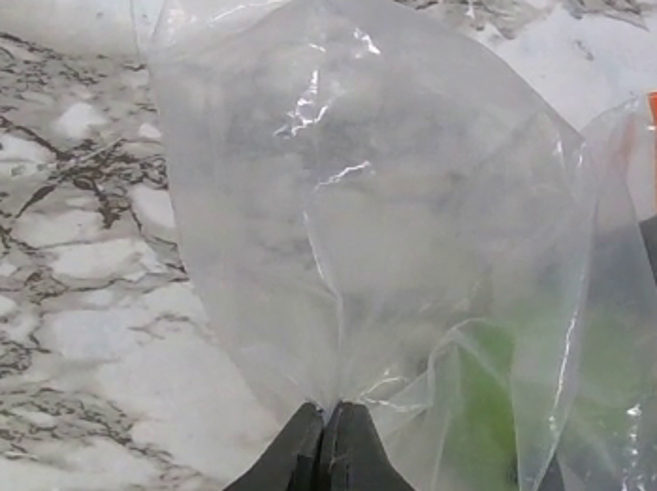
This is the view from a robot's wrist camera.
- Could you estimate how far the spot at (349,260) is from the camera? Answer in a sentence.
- That's 26.4 cm.
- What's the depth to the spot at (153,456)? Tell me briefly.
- Around 23.1 cm.
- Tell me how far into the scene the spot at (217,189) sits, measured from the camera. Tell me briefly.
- Approximately 26.6 cm.
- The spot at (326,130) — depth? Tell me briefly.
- Depth: 27.8 cm.
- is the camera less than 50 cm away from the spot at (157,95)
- yes
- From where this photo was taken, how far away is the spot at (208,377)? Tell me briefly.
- About 24.5 cm.
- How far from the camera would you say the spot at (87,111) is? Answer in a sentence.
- The depth is 26.0 cm.
